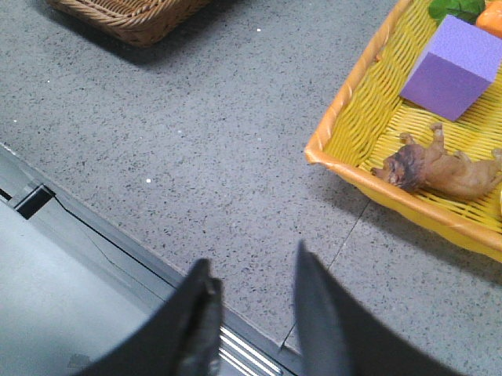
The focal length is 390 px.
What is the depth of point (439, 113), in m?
0.38
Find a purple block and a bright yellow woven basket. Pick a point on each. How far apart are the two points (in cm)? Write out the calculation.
Purple block: pixel (456, 68), depth ≈ 33.5 cm
Bright yellow woven basket: pixel (359, 128), depth ≈ 33.8 cm
Offset in the image plane ≈ 9.6 cm
Depth offset = 33.8 − 33.5 = 0.3 cm
Distance = √(offset in the image plane² + depth offset²) = √(9.6² + 0.3²) = 9.6 cm
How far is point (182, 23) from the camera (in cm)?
47.9
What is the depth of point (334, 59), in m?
0.44
